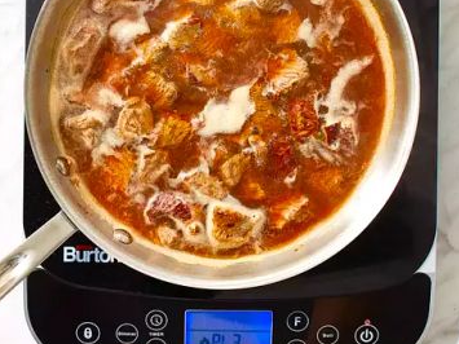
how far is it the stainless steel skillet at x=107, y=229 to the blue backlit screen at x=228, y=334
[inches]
5.2 inches

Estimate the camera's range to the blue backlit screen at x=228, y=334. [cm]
101.8 centimetres

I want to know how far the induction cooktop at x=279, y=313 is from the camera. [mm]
1014 millimetres

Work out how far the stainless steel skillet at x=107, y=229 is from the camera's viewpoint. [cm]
97.1 centimetres

